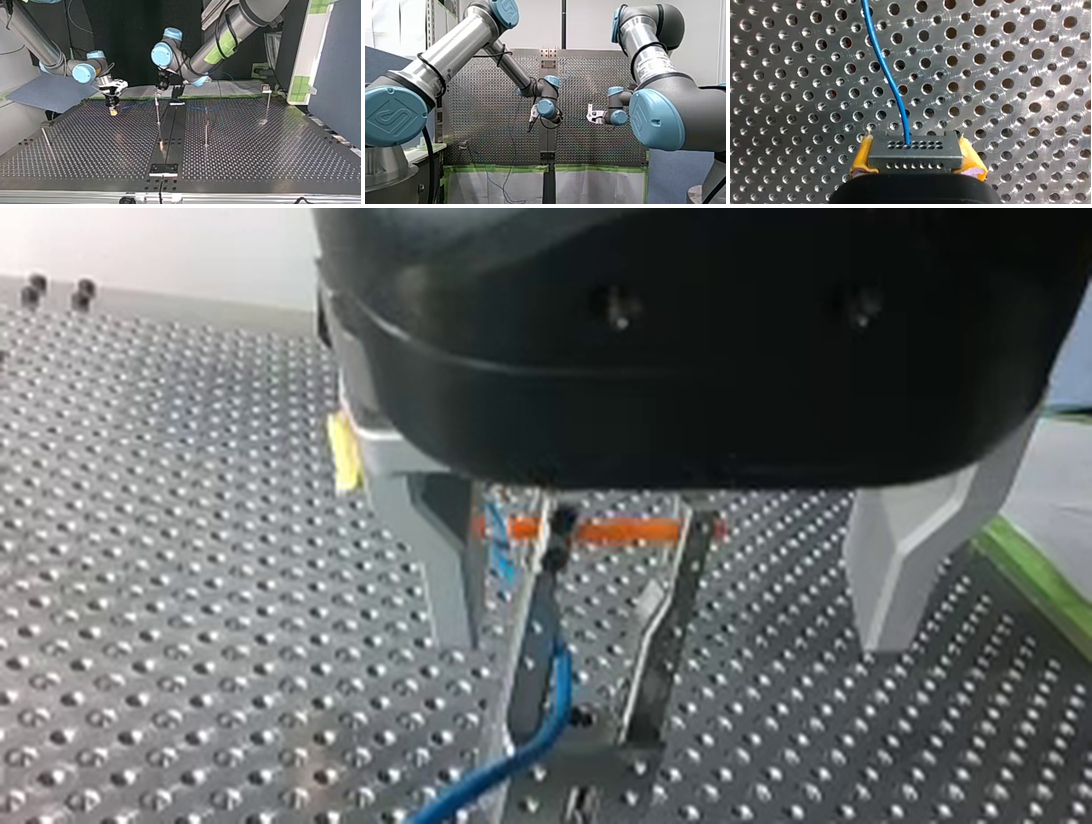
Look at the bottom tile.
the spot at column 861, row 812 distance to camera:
379 millimeters.
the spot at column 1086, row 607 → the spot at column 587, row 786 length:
472 millimeters.
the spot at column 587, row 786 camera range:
190 millimeters.
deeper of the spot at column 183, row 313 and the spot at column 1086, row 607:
The spot at column 183, row 313.
